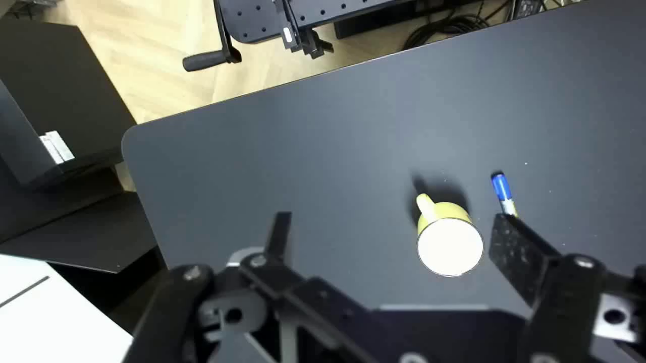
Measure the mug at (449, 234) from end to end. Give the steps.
Physical size ≈ 11.7 cm
Endpoints: (449, 202), (450, 276)
Apparent size = sqrt((450 - 449)^2 + (276 - 202)^2) = 74 px
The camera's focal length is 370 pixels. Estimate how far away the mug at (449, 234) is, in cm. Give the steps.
Depth = focal length * physical size / apparent size = 370 * 11.7 / 74 = 58.5 cm
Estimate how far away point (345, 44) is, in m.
1.306
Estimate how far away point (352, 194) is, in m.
0.646
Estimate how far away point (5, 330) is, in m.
0.894
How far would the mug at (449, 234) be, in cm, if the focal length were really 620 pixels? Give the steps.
Depth = focal length * physical size / apparent size = 620 * 11.7 / 74 = 98.0 cm
